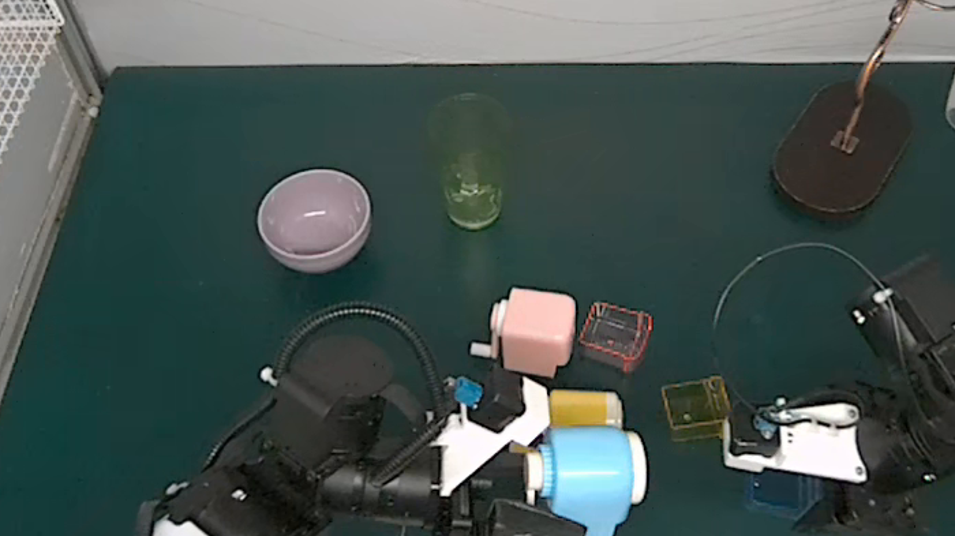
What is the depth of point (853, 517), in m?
0.655
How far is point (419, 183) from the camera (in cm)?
106.2
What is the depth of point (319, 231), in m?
1.049
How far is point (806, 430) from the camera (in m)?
0.658
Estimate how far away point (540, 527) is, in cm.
66.9
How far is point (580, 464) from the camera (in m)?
0.678
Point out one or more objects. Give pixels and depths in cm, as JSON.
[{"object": "lilac ceramic bowl", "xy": [317, 218], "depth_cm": 104.7}, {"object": "green glass tumbler", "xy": [468, 127], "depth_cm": 100.9}, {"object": "red transparent tray", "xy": [620, 343], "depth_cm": 99.5}, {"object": "copper glass holder stand", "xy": [849, 142], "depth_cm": 114.4}]
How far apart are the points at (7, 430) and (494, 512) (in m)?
0.549
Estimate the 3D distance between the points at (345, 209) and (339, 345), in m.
0.434
